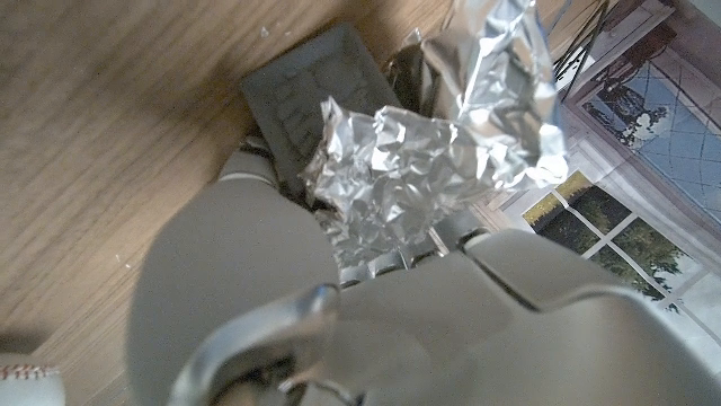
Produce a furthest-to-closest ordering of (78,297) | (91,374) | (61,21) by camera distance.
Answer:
(91,374) → (78,297) → (61,21)

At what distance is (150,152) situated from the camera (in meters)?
0.108

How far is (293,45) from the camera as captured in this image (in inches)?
4.07

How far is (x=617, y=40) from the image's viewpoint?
0.531 m

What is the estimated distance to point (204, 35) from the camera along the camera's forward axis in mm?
85

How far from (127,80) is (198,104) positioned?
0.024m

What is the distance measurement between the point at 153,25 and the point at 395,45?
122 millimetres

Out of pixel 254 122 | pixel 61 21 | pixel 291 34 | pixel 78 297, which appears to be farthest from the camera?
pixel 78 297

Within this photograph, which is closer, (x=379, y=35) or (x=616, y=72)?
(x=379, y=35)

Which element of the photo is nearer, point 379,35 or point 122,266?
point 379,35

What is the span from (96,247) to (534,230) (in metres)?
0.658

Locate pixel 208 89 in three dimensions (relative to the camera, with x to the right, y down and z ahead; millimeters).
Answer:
(-59, -45, 102)

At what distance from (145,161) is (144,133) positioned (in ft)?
0.051

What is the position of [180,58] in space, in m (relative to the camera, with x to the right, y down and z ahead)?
(-0.060, -0.048, 0.086)

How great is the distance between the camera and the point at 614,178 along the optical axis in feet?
1.773

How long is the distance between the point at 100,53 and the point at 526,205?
659 mm

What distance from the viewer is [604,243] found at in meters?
0.506

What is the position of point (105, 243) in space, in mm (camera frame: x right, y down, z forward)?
(-133, 16, 134)

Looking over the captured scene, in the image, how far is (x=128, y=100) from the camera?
0.087 meters

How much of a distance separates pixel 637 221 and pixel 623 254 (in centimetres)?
7.4

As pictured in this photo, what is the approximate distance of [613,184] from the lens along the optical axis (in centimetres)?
53.8

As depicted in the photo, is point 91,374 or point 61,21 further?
point 91,374

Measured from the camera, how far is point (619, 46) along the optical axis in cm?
53.1
